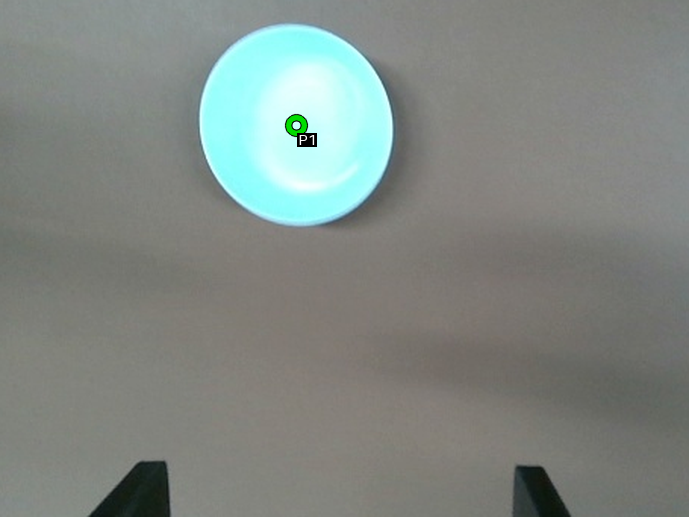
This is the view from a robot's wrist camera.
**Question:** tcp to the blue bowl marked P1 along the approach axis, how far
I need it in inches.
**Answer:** 9.9 inches.

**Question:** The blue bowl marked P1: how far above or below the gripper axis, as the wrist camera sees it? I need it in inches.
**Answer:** 5.0 inches up in the wrist view.

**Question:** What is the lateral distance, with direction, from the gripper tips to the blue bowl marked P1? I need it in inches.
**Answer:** Estimate: 1.9 inches left.

